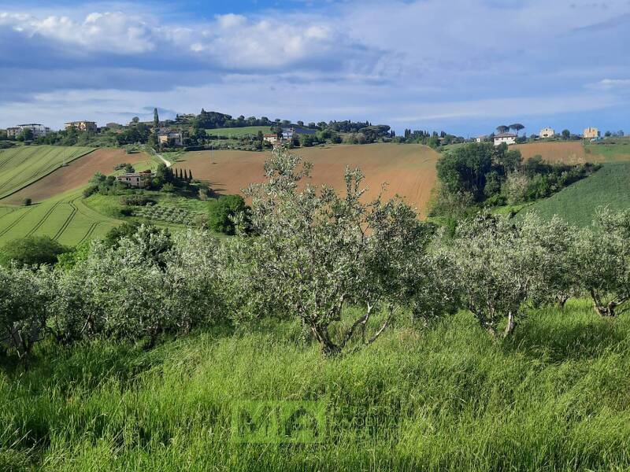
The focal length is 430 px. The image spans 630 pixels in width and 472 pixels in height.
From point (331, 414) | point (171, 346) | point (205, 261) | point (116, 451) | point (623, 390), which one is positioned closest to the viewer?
point (116, 451)

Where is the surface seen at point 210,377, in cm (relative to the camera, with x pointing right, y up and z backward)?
(-204, -277, -851)

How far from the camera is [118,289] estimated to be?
1492 centimetres

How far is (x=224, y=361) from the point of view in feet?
32.7

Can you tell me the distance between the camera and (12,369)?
13.0 meters

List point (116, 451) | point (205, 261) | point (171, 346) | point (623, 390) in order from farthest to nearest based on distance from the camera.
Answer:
point (205, 261), point (171, 346), point (623, 390), point (116, 451)

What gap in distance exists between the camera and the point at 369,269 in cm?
1054

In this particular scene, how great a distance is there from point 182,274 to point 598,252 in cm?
1768

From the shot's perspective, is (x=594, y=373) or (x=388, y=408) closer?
(x=388, y=408)

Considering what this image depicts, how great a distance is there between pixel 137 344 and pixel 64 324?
376cm

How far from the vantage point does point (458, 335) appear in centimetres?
1330

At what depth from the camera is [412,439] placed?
19.9 feet

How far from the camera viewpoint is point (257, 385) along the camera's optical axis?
783cm

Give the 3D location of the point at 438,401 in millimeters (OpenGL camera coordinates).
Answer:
(2172, -2921, -7664)

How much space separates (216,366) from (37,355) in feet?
29.6

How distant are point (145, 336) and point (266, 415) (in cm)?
1080

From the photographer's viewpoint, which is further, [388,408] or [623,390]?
[623,390]

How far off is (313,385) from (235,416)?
1695 mm

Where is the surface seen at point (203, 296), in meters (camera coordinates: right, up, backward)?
(-4.00, -2.19, -15.60)

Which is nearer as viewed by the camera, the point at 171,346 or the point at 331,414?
the point at 331,414

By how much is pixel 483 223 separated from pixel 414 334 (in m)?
8.27

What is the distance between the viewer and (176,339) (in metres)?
15.0

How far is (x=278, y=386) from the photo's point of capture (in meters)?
7.83
